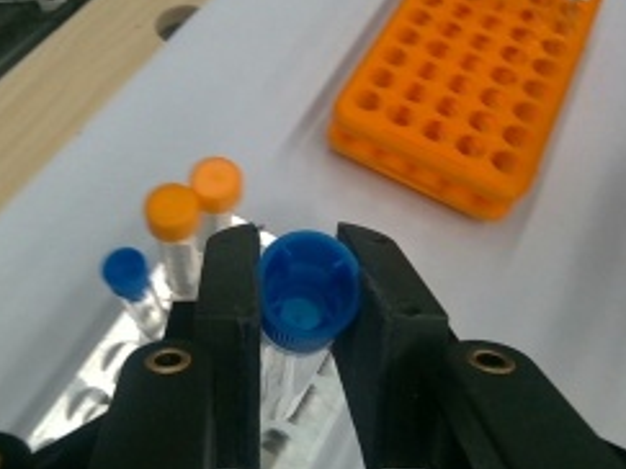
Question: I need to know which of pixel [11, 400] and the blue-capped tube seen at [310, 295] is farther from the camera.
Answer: pixel [11, 400]

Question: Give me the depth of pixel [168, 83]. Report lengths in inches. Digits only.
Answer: 15.7

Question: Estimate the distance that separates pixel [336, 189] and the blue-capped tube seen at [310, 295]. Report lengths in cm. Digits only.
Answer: 28.5

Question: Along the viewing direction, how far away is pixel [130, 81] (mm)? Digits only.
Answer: 394

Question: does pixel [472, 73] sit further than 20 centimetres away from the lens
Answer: yes

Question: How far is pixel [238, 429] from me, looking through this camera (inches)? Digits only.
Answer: 3.1

